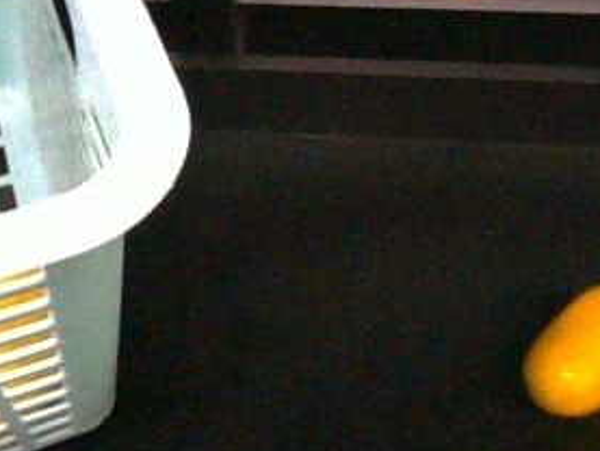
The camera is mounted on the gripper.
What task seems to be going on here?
It looks like items are being picked up and placed into or taken out of a basket.
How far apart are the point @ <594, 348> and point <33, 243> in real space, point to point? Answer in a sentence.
The distance of the point @ <594, 348> from point <33, 243> is about 0.437 meters.
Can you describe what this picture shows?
A white plastic basket with slotted sides stands at the left on a dark surface, and a smooth, rounded yellow-orange object is partly visible at the right edge.
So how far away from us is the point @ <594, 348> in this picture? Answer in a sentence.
From the viewpoint of this photo, the point @ <594, 348> is 0.551 meters away.
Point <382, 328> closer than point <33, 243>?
no
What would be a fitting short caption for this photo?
White basket and yellow-orange object
